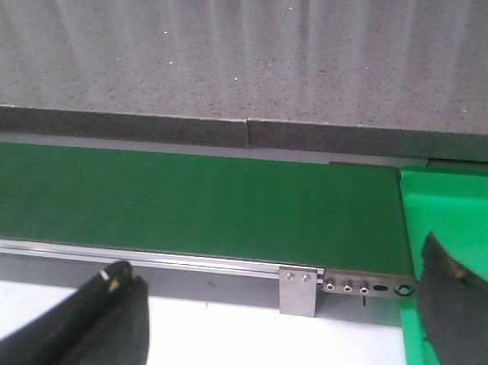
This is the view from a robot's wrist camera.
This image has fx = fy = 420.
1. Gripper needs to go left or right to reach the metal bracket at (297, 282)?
Right
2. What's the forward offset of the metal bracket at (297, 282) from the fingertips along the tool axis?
22.3 cm
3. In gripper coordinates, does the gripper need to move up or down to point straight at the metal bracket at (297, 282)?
Down
